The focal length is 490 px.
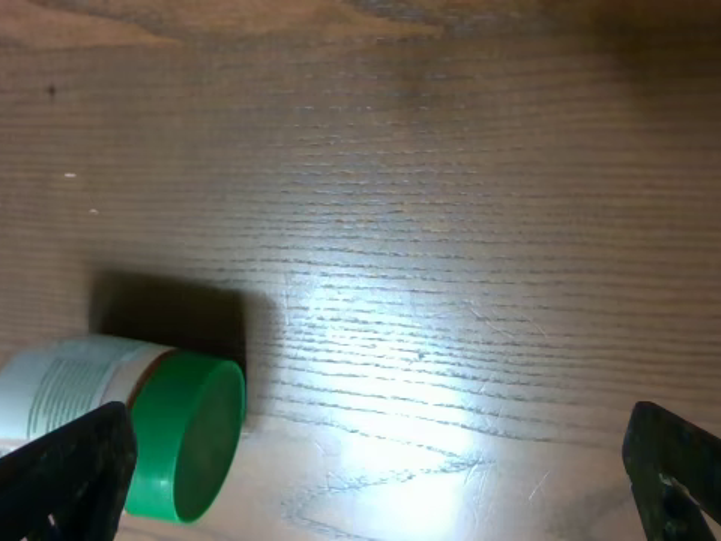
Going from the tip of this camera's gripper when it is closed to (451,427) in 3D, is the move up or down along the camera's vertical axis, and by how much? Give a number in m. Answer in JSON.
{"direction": "down", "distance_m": 0.037}

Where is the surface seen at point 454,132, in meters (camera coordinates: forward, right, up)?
(0.181, 0.035, 0.052)

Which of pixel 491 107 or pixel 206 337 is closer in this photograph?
pixel 491 107

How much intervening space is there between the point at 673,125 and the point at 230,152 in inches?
6.55

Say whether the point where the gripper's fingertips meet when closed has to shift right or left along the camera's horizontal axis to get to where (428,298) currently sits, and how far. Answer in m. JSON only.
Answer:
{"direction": "right", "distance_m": 0.026}

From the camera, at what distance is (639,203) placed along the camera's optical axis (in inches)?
6.96

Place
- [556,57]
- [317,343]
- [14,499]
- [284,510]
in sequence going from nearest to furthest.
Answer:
[14,499]
[556,57]
[317,343]
[284,510]

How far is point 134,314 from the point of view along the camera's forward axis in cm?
23.3

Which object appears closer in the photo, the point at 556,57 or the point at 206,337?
the point at 556,57

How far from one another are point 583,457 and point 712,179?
126mm

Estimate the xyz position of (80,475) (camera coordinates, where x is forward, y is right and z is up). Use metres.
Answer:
(0.084, -0.048, -0.035)

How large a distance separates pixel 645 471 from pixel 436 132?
13.3 centimetres

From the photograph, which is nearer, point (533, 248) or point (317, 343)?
point (533, 248)

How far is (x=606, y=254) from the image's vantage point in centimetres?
18.5

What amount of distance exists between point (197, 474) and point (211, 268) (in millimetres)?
85

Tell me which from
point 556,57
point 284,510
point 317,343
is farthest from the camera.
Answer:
point 284,510

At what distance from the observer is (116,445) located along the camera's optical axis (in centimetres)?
9.4

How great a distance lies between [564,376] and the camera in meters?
0.203

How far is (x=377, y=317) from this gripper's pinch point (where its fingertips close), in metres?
0.117

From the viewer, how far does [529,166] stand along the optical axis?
180mm

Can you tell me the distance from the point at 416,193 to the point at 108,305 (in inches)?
6.14

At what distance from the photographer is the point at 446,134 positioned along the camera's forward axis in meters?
0.182

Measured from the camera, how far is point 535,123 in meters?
0.175

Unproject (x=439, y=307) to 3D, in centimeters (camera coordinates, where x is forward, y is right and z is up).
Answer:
(20.4, 3.3, -1.5)

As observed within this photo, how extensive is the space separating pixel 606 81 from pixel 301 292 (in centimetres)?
14.3

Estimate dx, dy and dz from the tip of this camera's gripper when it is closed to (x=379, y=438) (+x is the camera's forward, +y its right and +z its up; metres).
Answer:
(0.135, 0.007, -0.044)

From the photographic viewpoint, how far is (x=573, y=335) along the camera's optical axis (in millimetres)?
197
